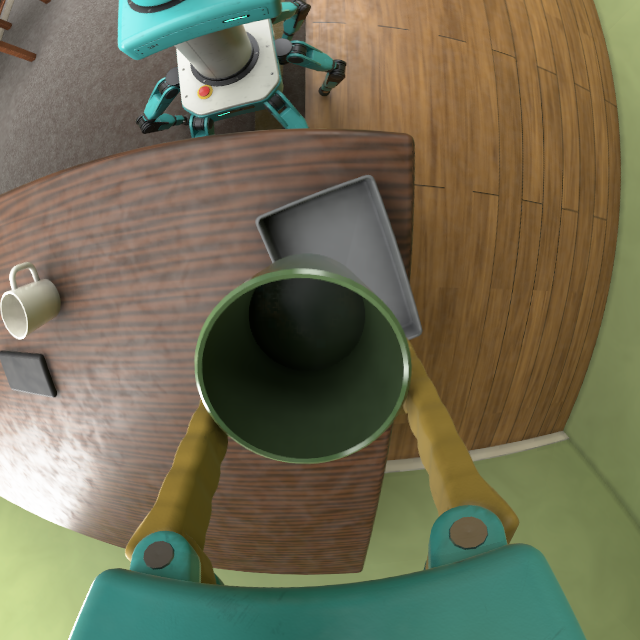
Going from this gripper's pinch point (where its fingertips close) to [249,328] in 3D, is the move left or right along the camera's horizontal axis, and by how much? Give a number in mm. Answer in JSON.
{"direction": "left", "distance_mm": 40}

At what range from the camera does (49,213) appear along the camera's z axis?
36.4 centimetres

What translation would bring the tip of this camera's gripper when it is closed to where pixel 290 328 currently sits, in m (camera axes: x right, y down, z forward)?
(-0.014, -0.023, 0.019)

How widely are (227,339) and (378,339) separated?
7.4 cm

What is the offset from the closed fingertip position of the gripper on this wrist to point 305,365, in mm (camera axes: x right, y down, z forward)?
(-6, 1, 26)

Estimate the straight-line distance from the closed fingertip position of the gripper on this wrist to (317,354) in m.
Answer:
0.03

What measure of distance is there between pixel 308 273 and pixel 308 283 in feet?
0.28

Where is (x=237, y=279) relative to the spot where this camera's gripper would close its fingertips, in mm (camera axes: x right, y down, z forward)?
(-109, -84, 243)

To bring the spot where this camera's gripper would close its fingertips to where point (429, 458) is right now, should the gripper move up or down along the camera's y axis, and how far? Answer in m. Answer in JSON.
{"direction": "down", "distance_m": 0.020}

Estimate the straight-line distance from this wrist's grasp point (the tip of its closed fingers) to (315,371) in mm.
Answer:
27

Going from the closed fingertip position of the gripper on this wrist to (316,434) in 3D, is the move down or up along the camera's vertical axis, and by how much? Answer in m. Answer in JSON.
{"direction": "down", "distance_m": 0.025}

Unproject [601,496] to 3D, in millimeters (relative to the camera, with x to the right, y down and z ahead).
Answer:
(1689, 1059, 1118)

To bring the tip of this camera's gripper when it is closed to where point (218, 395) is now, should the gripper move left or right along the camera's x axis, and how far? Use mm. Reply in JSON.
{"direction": "left", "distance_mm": 39}

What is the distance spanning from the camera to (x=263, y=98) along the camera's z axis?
0.71 m

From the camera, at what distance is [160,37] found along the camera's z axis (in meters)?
0.33

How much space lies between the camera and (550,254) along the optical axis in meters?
1.28

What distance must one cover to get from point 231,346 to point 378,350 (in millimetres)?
74

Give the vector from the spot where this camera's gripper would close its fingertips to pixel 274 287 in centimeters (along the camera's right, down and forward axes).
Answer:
(-2.3, -4.8, 1.1)

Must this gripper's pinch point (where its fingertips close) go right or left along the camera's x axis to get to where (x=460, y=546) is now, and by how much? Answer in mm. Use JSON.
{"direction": "right", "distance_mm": 35}

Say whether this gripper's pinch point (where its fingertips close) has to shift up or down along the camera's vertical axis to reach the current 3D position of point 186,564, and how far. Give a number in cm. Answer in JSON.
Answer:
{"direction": "down", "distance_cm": 3.1}
